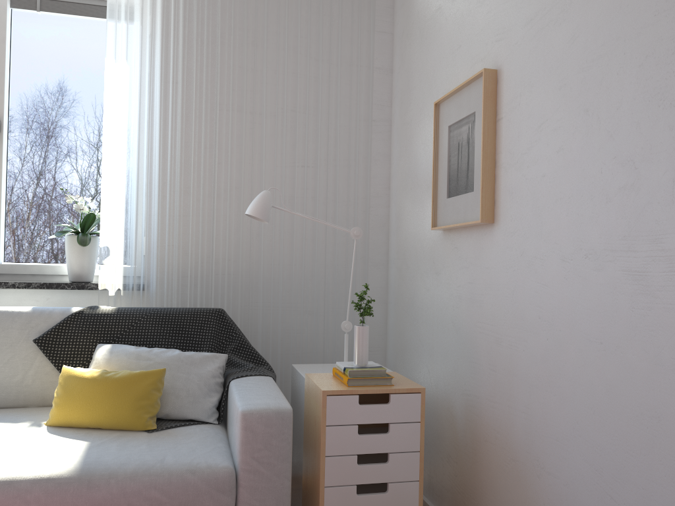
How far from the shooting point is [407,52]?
2866mm

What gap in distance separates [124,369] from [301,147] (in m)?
1.34

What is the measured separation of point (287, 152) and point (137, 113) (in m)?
0.72

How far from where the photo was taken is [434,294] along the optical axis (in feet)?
8.09

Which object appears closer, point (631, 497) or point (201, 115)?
point (631, 497)

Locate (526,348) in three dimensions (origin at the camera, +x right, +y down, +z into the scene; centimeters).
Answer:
(57, 26, 177)

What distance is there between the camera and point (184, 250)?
8.98 feet

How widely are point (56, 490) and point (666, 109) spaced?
5.96ft

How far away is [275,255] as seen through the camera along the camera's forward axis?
9.37 feet

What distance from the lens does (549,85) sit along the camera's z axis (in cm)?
169

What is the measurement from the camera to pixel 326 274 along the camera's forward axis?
2.93 metres

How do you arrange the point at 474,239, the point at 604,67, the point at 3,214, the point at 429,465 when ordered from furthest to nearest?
1. the point at 3,214
2. the point at 429,465
3. the point at 474,239
4. the point at 604,67

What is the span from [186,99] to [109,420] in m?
1.51

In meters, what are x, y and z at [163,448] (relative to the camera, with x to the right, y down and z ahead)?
(-0.55, 0.58, 1.83)

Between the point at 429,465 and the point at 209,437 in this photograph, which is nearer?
the point at 209,437

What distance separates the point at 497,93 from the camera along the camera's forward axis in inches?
78.1

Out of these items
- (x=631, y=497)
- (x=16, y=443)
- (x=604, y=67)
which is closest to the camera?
(x=631, y=497)

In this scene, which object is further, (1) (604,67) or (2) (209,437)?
(2) (209,437)

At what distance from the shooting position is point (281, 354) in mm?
2868

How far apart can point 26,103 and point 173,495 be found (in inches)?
85.4

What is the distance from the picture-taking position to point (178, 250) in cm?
275

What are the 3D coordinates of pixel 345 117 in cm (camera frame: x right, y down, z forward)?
(4, -73, 293)

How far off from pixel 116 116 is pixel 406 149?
1.36 metres
